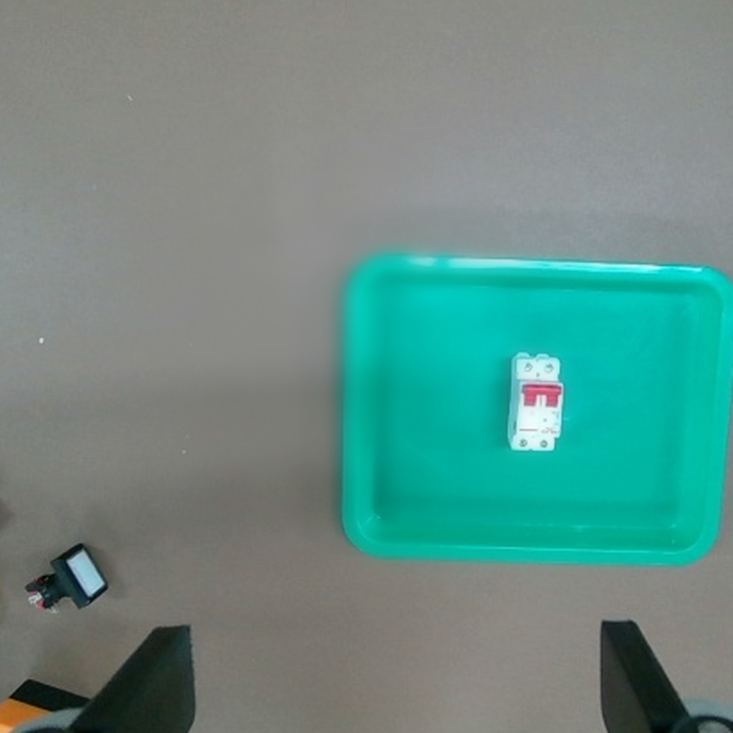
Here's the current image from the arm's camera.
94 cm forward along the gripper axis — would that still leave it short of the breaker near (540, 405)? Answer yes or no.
No.
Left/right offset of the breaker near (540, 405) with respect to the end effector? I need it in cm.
right: 9.4
